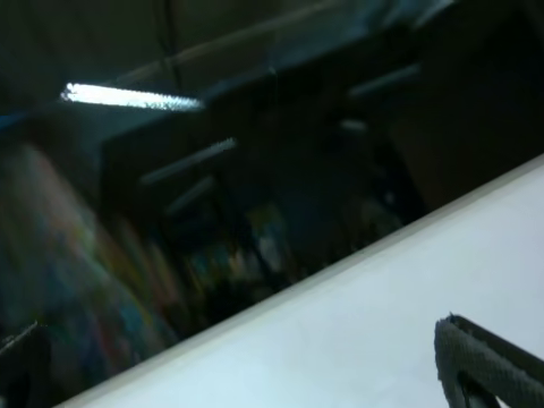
Operator: closer to camera: point (266,273) or point (525,18)? Use a full sentence.
Robot: Of point (525,18) and point (266,273), the one nearer the lens is point (266,273).
Operator: Estimate the distance that separates point (102,48) and point (266,273). I need it in cm. No need to be exact. Use a full sentence.
Robot: A straight line from point (102,48) to point (266,273) would be 92 centimeters long.
Operator: How far does point (241,23) lie from the point of view of this shot (cm)? No need to be exact. Tell me briefly.
Robot: The camera depth at point (241,23) is 122 centimeters.
Operator: Find the depth of point (409,138). I need it in cm. No need to be exact. Use a full sentence.
Robot: In this image, the depth of point (409,138) is roughly 97 centimeters.
Operator: Estimate how far from the lens point (542,59) is. I need it in cm. No need to be exact. Tell me briefly.
Robot: The distance from the camera to point (542,59) is 120 centimeters.
